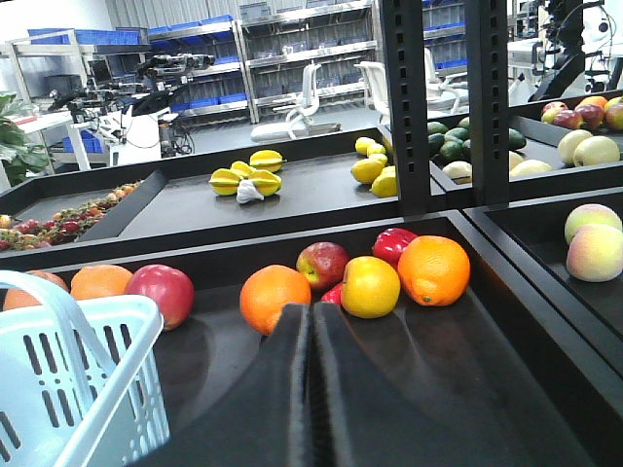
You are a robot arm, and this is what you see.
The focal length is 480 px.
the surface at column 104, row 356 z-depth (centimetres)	35.0
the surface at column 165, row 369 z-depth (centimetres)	60.3
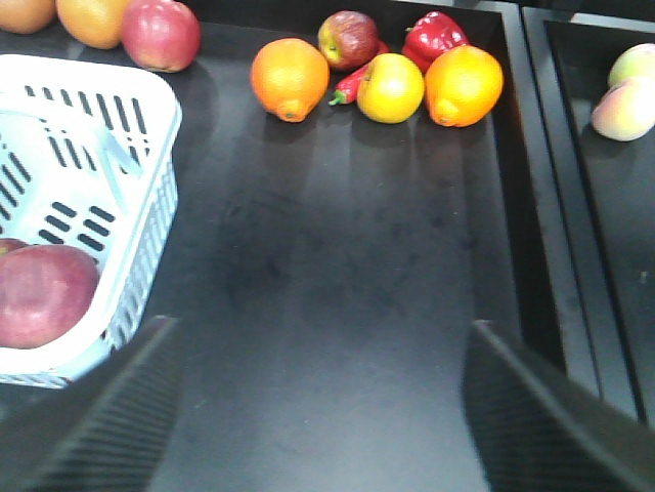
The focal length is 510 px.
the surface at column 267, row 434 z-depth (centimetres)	43.2
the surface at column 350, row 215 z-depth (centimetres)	56.6
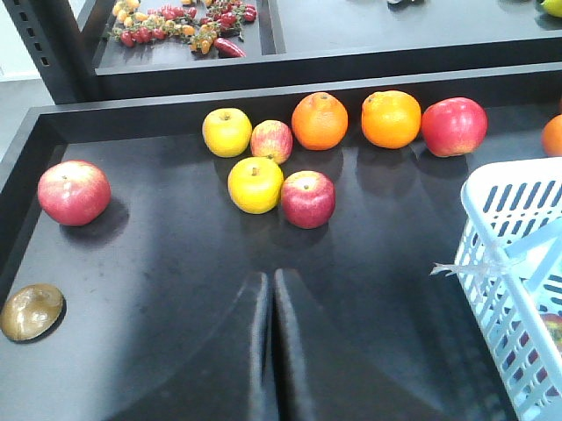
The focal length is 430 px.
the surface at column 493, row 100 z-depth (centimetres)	77.2
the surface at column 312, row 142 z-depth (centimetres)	69.6
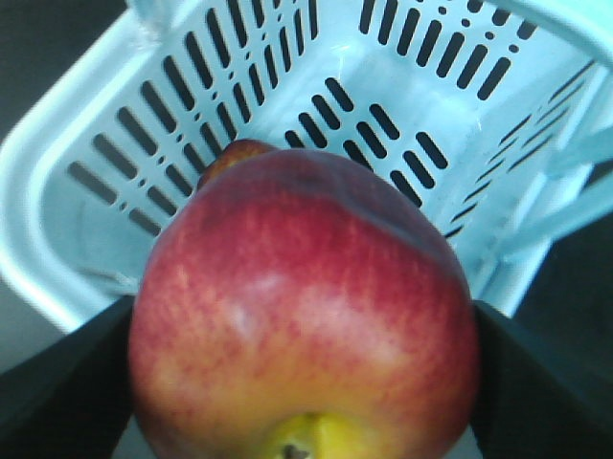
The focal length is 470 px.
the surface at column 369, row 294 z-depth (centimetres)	8.4
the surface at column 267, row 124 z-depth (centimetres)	35.0
